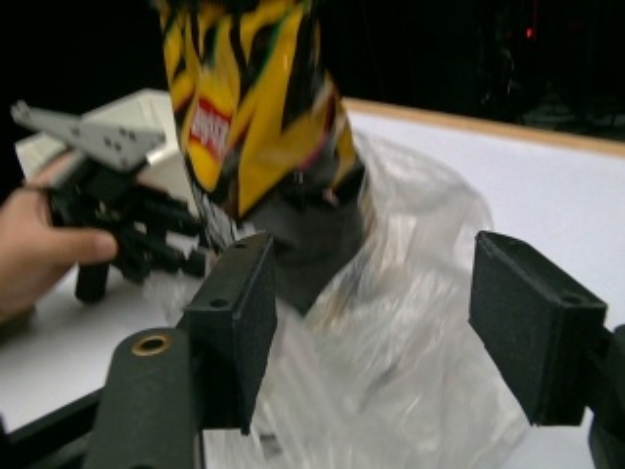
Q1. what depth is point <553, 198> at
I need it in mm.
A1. It's 342 millimeters away.

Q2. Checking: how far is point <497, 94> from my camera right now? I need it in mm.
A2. Approximately 1765 millimeters.

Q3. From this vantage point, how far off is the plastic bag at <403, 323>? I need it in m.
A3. About 0.262 meters.

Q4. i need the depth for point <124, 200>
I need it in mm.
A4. About 334 millimeters from the camera.

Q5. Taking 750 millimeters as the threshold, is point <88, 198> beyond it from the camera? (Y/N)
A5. N.

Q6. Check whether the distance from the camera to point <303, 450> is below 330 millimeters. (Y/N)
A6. Y.

